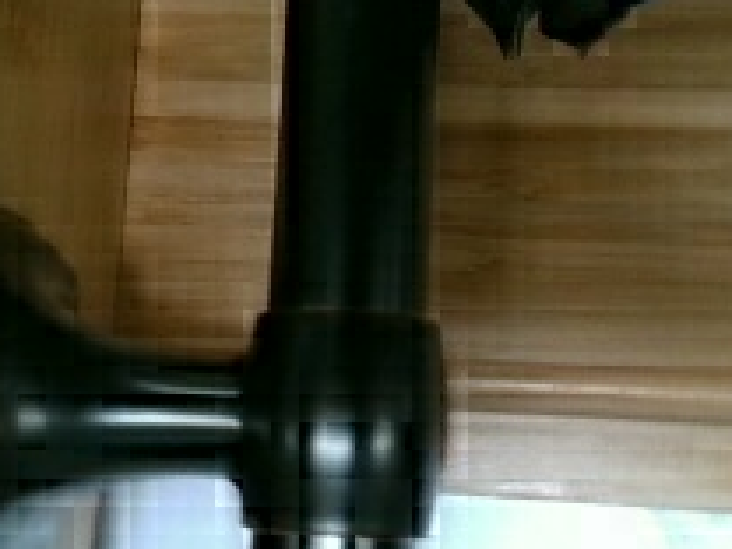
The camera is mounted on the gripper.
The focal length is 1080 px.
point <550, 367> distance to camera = 20.0 centimetres
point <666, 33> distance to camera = 20.7 centimetres
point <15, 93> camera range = 15.2 centimetres
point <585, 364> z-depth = 20.0 centimetres
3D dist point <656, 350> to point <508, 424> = 3.0 centimetres
